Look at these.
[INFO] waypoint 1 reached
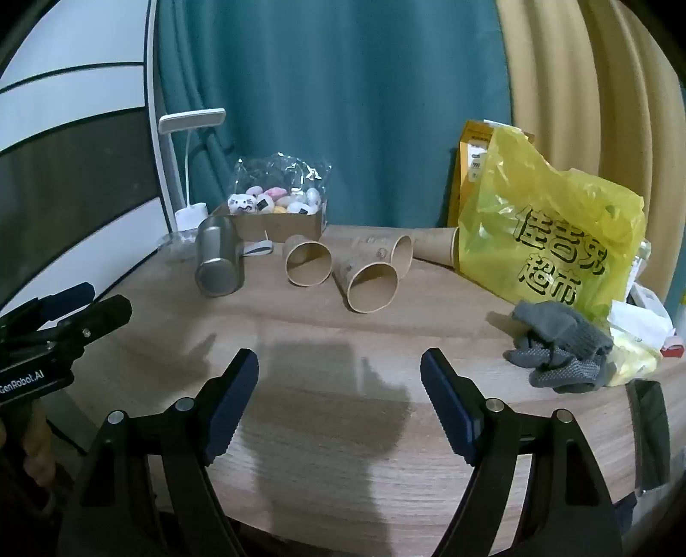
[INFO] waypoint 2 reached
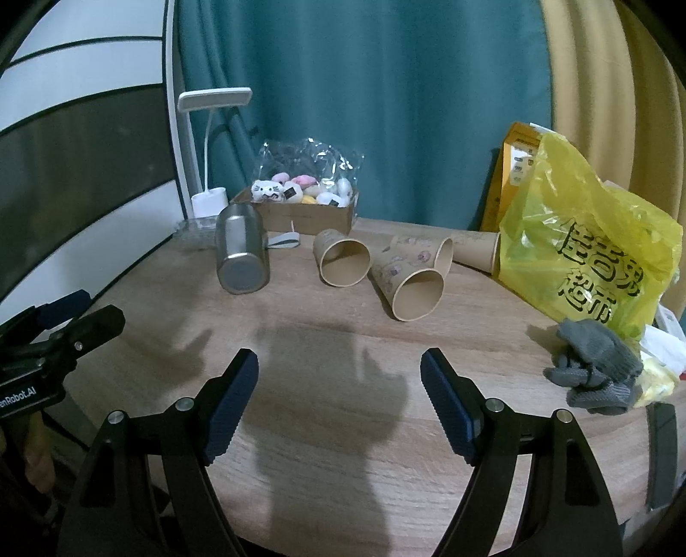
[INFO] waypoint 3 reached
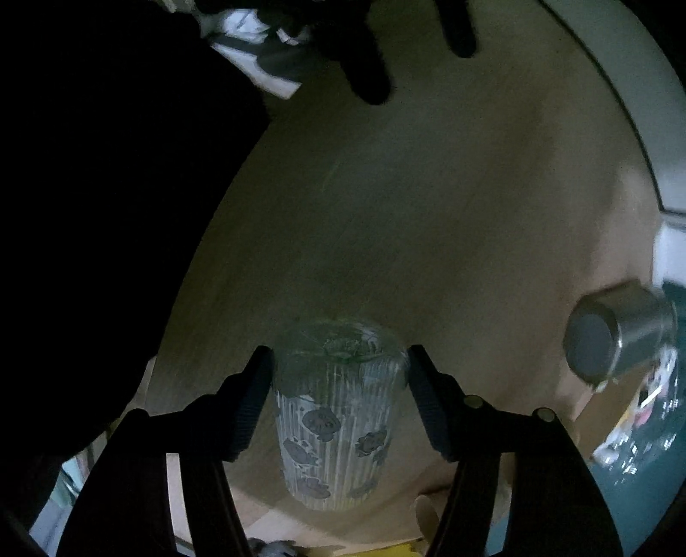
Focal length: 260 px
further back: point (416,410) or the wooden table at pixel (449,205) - point (416,410)
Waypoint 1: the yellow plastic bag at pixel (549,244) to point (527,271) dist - 0.054 m
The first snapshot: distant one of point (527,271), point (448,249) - point (448,249)
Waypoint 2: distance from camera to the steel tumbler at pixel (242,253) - 0.322 m
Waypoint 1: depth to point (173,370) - 0.258 m
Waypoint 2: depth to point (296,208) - 0.476 m
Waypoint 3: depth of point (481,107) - 0.119 m
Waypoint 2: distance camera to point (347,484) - 0.160 m
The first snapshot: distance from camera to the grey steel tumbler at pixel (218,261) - 0.351 m
